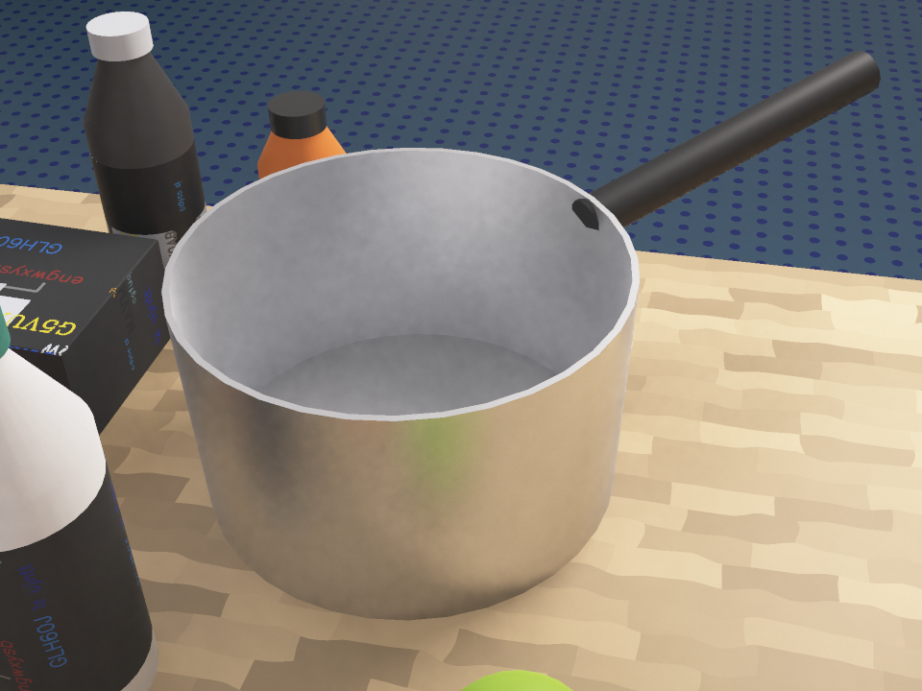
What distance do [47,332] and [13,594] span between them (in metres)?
0.185

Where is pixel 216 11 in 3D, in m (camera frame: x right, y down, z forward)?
(-0.531, -0.725, 2.557)

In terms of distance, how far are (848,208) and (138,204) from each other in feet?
4.956

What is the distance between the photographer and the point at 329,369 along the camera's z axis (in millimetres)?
618

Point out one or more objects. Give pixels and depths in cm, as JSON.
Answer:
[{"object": "bottle", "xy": [140, 136], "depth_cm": 58.9}]

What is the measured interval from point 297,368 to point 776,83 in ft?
6.038

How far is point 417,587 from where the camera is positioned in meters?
0.481

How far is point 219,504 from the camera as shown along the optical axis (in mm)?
513

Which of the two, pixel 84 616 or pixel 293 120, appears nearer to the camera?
pixel 84 616

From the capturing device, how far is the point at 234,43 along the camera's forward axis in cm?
242.6

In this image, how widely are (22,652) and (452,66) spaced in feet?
6.641

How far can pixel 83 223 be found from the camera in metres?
0.742

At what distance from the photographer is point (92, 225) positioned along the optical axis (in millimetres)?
740

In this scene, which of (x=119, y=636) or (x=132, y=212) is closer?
(x=119, y=636)

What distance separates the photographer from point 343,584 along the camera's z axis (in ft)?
1.589

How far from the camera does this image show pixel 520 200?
57.2cm

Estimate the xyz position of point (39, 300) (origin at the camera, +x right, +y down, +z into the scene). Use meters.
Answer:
(-0.205, -0.022, 0.573)
